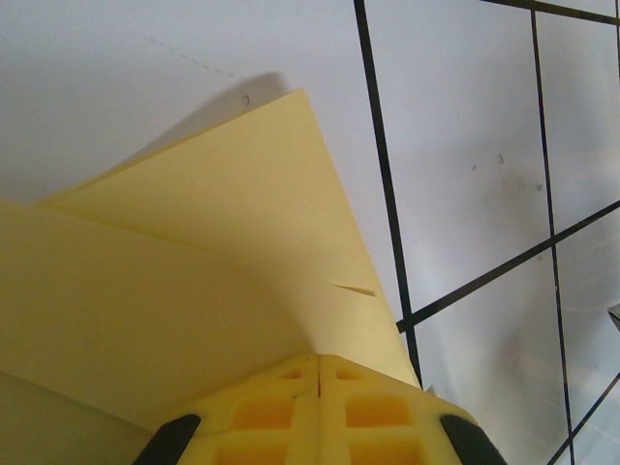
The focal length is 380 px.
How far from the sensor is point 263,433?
0.060 meters

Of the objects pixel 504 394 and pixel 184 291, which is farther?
pixel 504 394

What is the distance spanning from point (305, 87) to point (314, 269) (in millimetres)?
45

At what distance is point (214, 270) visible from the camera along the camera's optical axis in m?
0.078

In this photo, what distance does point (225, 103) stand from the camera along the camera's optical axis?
0.081 meters

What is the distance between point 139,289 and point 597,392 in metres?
0.244

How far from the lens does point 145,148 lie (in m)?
0.073

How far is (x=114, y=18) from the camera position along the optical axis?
0.069m

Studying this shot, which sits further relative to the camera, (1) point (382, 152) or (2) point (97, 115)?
(1) point (382, 152)

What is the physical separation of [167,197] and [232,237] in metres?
0.016

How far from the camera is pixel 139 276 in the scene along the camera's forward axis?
6.9 cm

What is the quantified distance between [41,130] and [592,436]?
272 millimetres

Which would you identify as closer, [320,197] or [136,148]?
[136,148]

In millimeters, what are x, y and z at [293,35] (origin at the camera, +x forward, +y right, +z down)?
(91, -4, -48)

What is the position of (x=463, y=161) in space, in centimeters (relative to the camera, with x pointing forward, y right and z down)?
(13.1, 5.3, -2.5)

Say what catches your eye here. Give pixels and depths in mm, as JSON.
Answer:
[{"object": "paper", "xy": [223, 241], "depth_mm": 80}]

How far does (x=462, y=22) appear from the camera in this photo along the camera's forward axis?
5.08 inches

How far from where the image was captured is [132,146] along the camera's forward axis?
0.234ft
